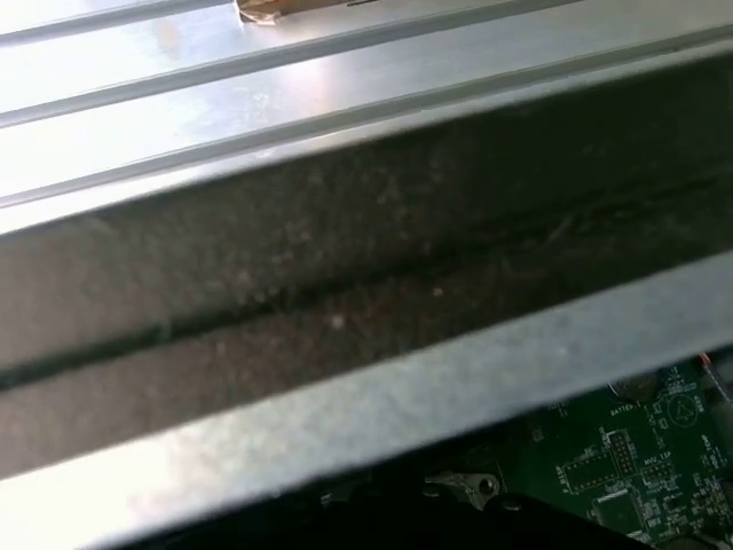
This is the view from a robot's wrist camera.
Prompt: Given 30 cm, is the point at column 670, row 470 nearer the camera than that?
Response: Yes.

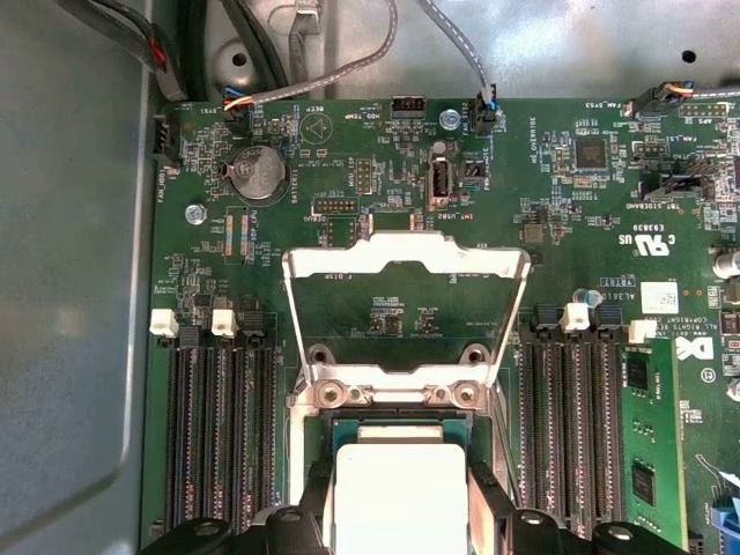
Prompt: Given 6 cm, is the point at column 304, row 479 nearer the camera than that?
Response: No.

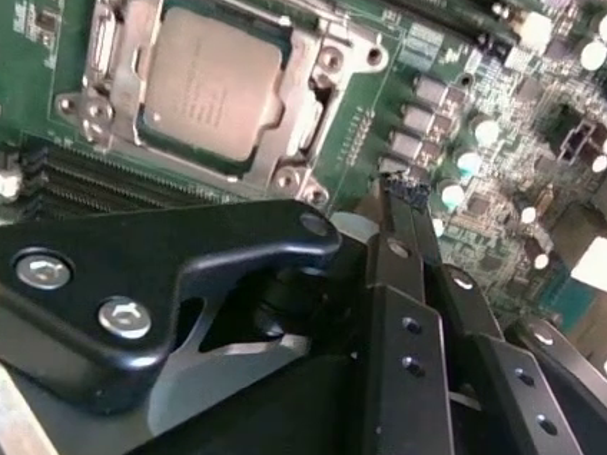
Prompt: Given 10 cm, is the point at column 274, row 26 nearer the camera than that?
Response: No.

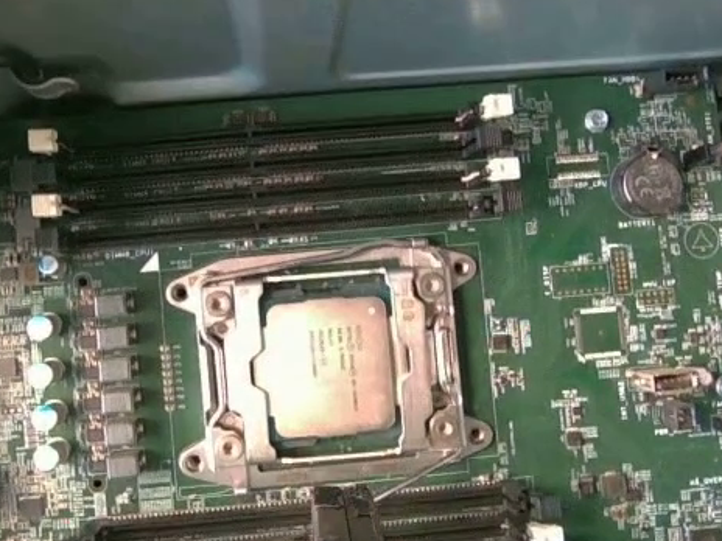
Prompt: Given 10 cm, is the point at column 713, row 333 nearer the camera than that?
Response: No.

